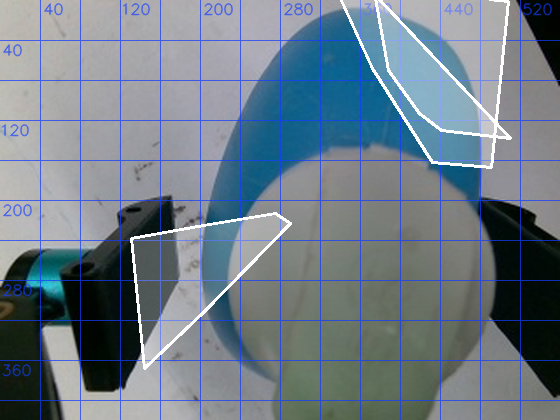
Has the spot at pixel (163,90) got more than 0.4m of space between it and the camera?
no

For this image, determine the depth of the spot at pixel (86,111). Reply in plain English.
Estimated at 0.237m.

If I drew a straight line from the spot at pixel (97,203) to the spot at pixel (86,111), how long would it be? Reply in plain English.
About 0.058m apart.

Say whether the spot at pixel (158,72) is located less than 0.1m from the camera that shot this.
no

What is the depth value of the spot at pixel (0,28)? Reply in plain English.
I'd say 0.235m.

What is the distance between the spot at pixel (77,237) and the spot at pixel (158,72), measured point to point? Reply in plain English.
Looks like 0.116m.

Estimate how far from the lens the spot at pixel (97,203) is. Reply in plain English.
Roughly 0.242m.

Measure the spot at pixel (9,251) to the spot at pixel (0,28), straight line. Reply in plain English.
The distance is about 0.139m.

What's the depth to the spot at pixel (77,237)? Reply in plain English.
Around 0.244m.

